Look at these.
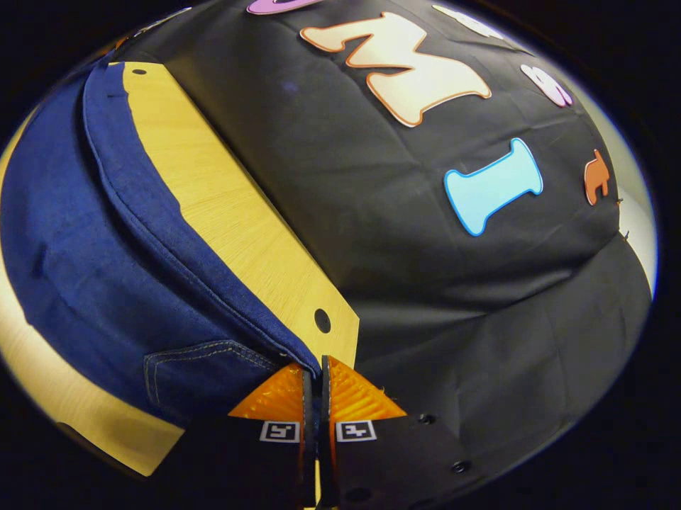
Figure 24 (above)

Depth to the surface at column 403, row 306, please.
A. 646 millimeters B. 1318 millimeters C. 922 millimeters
A.
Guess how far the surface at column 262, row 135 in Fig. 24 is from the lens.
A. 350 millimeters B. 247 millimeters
A.
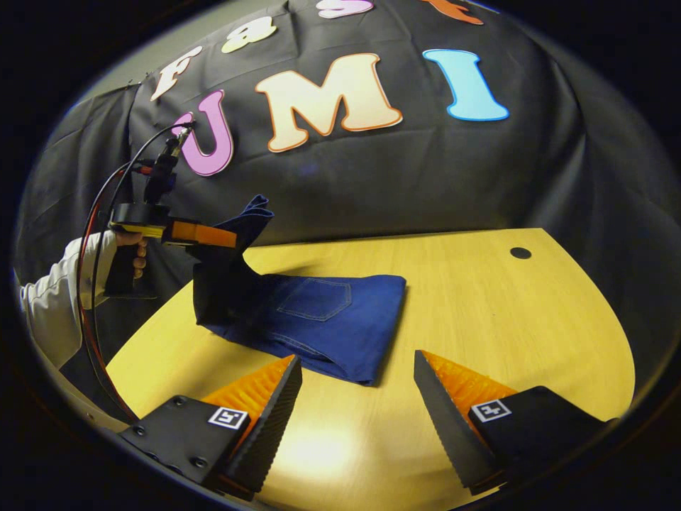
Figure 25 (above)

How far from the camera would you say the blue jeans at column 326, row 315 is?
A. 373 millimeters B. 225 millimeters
A.
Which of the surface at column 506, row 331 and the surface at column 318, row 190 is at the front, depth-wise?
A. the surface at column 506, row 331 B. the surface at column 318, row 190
A.
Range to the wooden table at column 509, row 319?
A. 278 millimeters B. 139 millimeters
A.
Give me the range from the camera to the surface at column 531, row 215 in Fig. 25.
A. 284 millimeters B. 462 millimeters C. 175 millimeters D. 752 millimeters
B.
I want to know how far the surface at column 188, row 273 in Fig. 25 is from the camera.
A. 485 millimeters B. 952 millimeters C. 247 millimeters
B.
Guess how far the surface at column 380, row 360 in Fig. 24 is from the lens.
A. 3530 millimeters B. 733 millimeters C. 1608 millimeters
B.
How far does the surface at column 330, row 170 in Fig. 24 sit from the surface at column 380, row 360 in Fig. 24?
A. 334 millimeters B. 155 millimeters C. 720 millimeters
C.
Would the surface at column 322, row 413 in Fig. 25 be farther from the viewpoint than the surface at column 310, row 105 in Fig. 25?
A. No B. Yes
A.
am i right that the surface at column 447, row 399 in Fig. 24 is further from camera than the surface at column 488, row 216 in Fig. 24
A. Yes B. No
A.
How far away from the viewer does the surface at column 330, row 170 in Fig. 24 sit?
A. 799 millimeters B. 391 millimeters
B.
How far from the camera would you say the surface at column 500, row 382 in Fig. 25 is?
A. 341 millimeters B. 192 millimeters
B.
